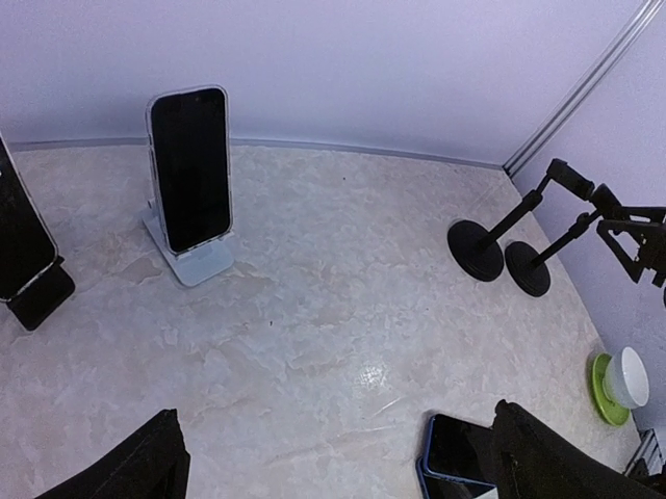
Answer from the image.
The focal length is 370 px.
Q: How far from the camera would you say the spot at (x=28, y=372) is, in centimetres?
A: It's about 23.8 centimetres away.
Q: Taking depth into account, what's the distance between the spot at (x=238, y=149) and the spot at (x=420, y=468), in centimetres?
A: That's roughly 46.2 centimetres.
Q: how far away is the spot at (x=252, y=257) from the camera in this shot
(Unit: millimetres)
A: Depth: 407 millimetres.
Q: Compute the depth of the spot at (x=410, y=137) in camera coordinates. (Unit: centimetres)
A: Close to 65.8 centimetres.
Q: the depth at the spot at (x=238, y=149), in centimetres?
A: Around 49.3 centimetres.
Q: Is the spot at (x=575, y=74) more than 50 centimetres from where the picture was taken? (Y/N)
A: Y
